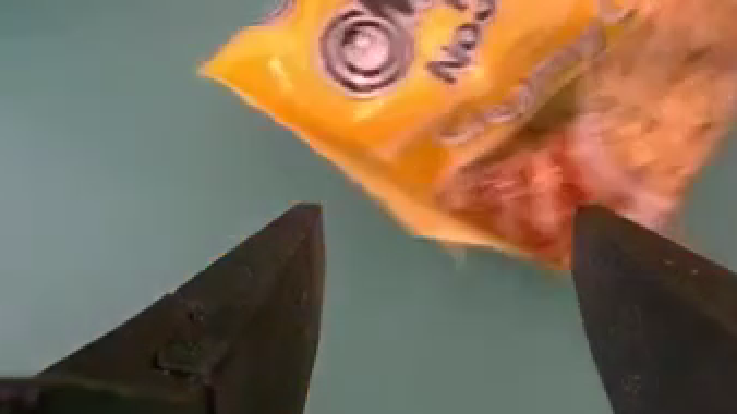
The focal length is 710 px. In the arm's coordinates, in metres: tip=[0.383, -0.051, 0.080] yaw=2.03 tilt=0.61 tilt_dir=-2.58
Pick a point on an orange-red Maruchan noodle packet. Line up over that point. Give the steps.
Orange-red Maruchan noodle packet: pixel (506, 59)
Where the gripper would land: (447, 258)
Offset right in the picture ≈ 0.012 m
Offset up in the picture ≈ 0.036 m
Picture right, in the arm's axes = (cos(yaw), sin(yaw)) = (cos(2.03), sin(2.03)) = (-0.443, 0.896)
Picture up, in the arm's axes = (-sin(yaw), cos(yaw)) = (-0.896, -0.443)
Move = offset right × picture right + offset up × picture up = 0.012 × (-0.443, 0.896) + 0.036 × (-0.896, -0.443) = (-0.038, -0.005) m
Target = tip + move = (0.383, -0.051) + (-0.038, -0.005) = (0.345, -0.056) m
Length of the move = √((-0.038)² + (-0.005)²) = 0.038 m
Already lined up (within 0.02 m)? 0.038 ≥ 0.02, so no
